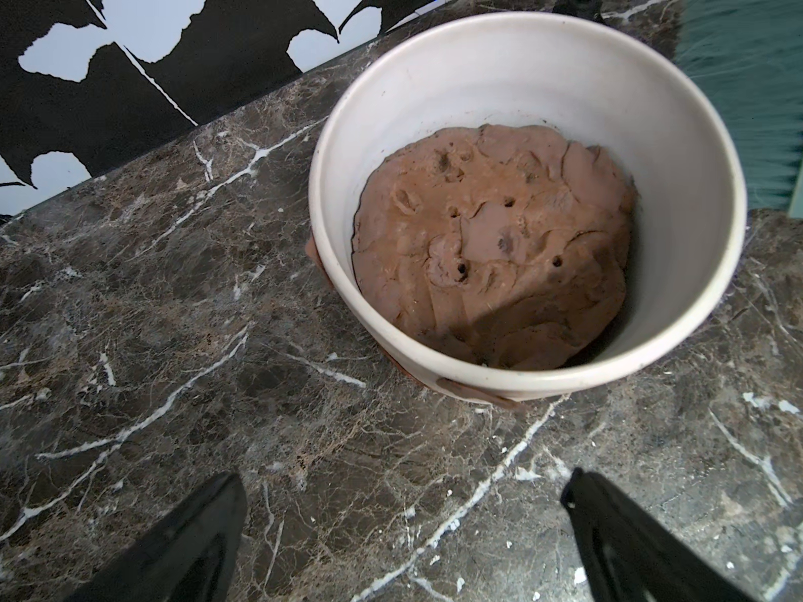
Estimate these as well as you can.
Still short of the teal brush at (x=756, y=49) after the jaws advance 34 centimetres straight ahead? Yes or no? no
In the picture from the camera on the wrist, what's the up/down difference between the teal brush at (x=756, y=49) and the gripper's direction line? Give it in cm. up: 11.3
What's the left-right separation from the fingertips to the teal brush at (x=756, y=49)? Give it in cm. right: 17.5
